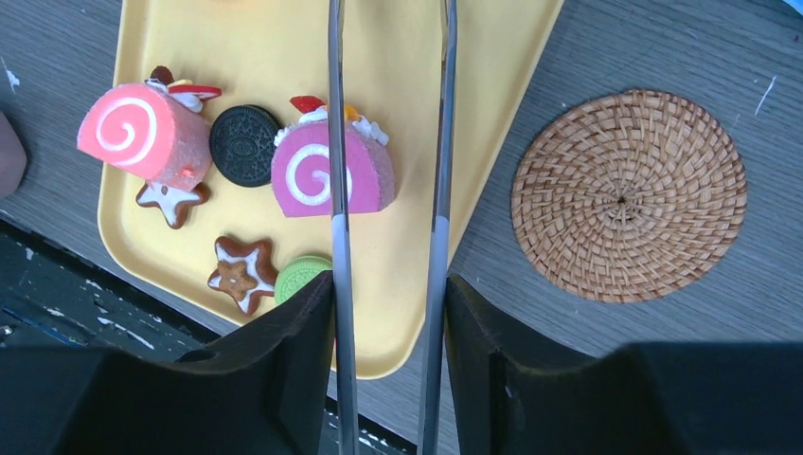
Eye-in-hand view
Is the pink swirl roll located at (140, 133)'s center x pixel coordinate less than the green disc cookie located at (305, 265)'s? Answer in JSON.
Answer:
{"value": "yes"}
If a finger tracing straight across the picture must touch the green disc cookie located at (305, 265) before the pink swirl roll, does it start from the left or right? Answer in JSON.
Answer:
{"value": "right"}
